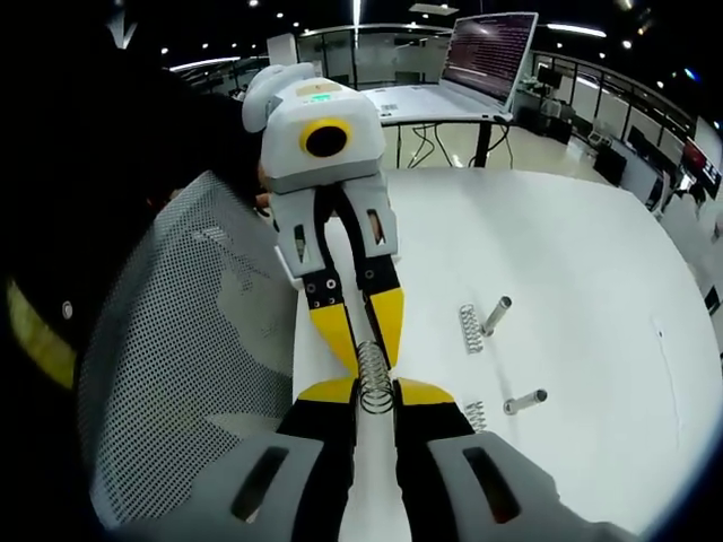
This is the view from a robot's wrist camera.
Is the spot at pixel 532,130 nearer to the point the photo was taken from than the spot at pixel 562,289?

No

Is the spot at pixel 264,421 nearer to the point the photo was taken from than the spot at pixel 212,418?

No

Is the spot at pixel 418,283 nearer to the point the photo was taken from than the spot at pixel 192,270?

No

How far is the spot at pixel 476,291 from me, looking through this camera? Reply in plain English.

The depth at the spot at pixel 476,291 is 264 millimeters.

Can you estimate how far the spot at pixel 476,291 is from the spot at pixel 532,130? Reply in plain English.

The Euclidean distance from the spot at pixel 532,130 to the spot at pixel 476,291 measures 5005 millimeters.

